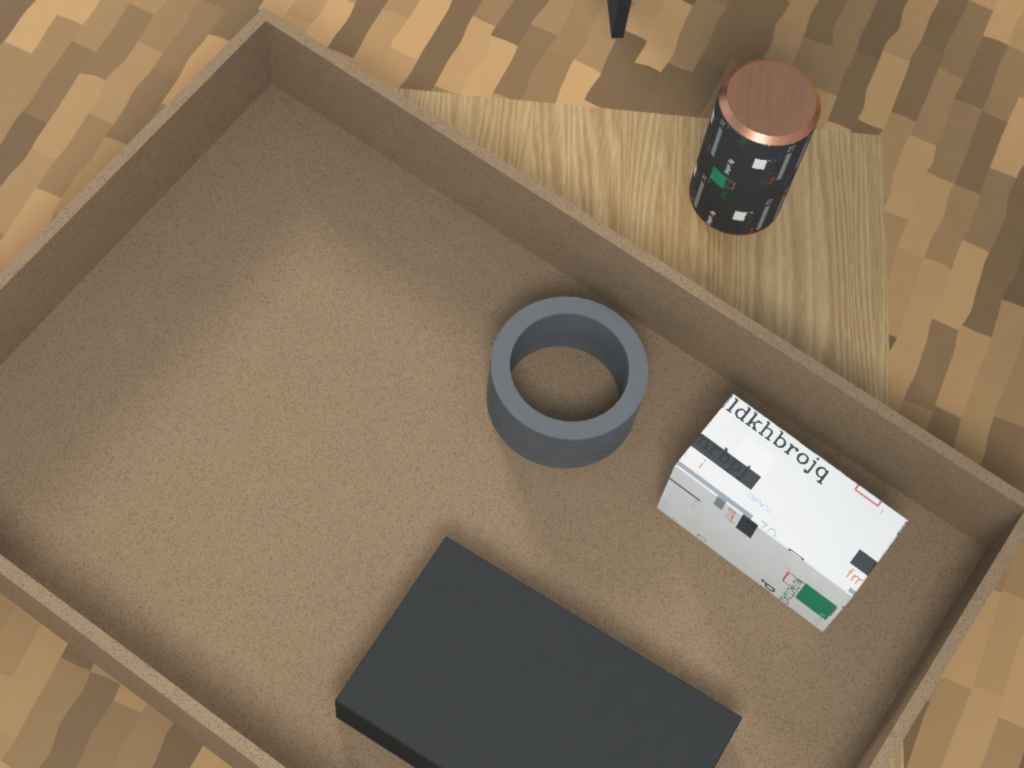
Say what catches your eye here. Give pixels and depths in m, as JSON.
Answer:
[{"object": "can", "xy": [753, 146], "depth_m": 1.054}, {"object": "box", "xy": [519, 683], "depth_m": 0.964}]

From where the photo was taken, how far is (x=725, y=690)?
1016 millimetres

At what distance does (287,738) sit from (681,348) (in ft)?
1.19

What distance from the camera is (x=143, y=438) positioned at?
105.7 cm

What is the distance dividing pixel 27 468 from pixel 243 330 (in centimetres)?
16.4

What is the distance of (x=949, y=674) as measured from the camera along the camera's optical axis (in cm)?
103.4

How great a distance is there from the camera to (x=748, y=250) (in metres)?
1.15

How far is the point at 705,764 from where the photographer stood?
0.95 m

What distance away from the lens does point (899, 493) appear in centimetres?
108.0

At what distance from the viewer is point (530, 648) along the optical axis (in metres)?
0.97

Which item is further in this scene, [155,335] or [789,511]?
[155,335]

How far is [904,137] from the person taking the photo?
120.2 cm

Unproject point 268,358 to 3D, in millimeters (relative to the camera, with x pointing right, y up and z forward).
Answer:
(-160, 17, 1087)

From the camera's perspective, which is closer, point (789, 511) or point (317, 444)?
point (789, 511)

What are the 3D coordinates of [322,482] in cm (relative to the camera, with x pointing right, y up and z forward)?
(-12.0, -6.3, 105.3)

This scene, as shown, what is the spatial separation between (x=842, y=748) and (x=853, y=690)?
3.7cm

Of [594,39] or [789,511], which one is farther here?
[594,39]

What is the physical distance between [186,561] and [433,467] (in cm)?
16.6
